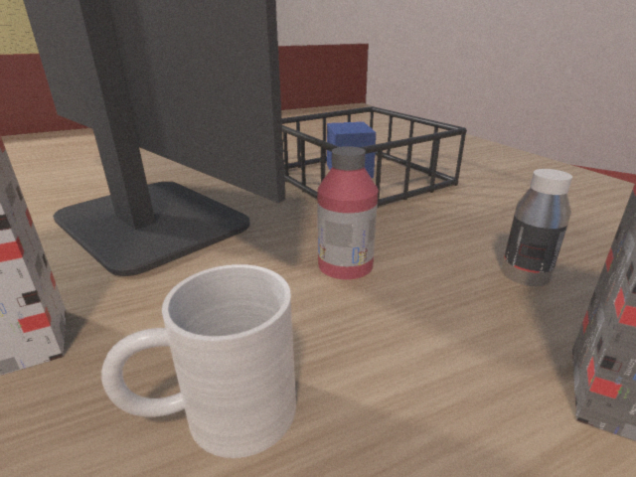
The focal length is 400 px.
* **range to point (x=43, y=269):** 0.31 m
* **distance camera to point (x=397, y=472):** 0.22 m
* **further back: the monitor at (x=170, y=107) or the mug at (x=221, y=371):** the monitor
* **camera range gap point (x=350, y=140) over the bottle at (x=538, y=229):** 0.26 m
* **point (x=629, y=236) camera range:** 0.23 m
